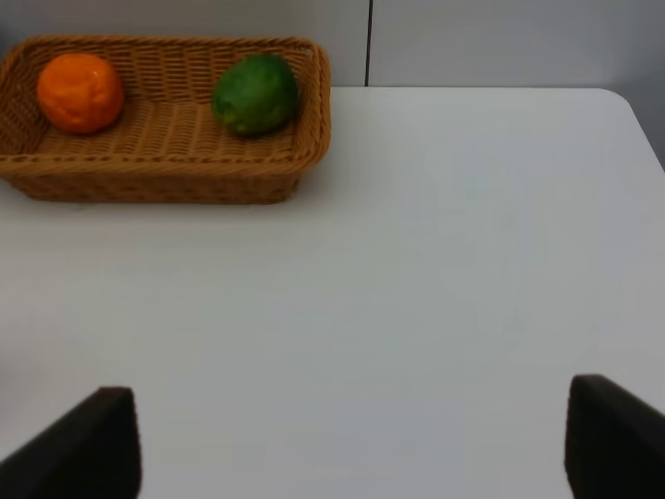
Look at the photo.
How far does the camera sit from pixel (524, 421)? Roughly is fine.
Approximately 40 cm.
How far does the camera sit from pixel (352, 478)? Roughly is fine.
Approximately 38 cm.
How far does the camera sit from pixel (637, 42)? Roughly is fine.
Approximately 65 cm.
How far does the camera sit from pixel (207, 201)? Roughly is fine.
Approximately 54 cm.
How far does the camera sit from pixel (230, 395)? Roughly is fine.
Approximately 42 cm.
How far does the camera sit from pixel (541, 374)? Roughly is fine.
Approximately 43 cm.
